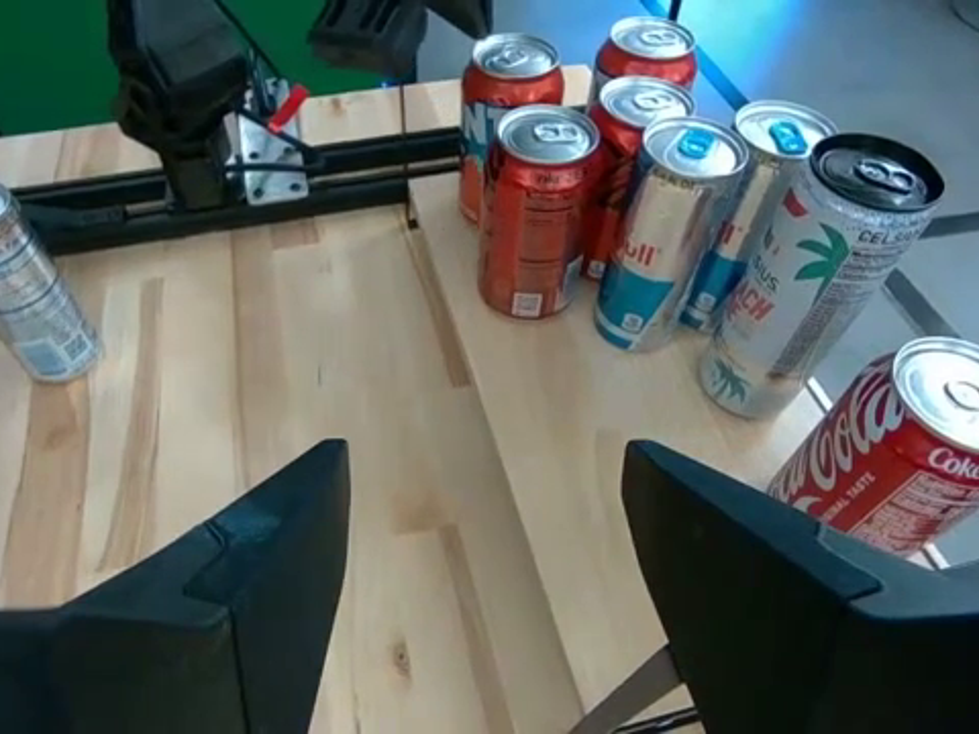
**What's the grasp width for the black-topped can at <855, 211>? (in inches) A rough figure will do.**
Best guess: 2 in.

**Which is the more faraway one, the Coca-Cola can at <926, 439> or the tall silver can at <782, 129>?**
The tall silver can.

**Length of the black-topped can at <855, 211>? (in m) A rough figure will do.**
Looks like 0.15 m.

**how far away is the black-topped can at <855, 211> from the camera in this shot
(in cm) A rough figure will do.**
About 27 cm from the camera.

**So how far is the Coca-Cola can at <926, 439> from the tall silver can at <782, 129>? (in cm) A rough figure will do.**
About 18 cm, straight-line.

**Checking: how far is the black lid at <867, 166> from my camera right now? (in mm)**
Its depth is about 283 mm.

